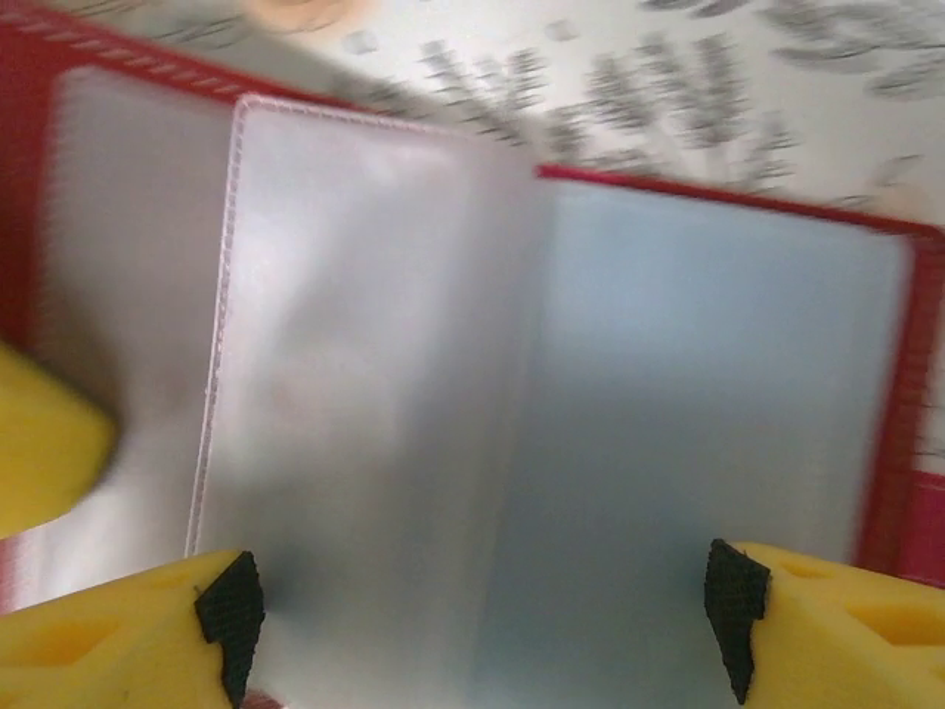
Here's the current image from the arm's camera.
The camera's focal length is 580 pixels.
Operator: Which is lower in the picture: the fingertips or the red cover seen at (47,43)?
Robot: the fingertips
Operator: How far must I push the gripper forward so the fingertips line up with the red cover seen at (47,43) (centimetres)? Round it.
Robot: about 6 cm
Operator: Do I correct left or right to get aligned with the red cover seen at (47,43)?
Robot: left
